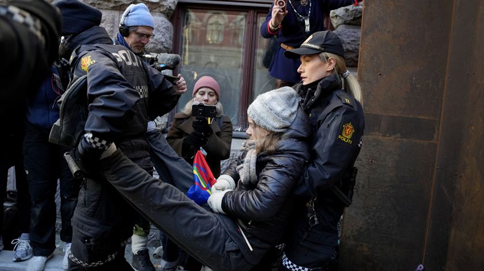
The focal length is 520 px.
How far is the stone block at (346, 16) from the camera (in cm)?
499.8
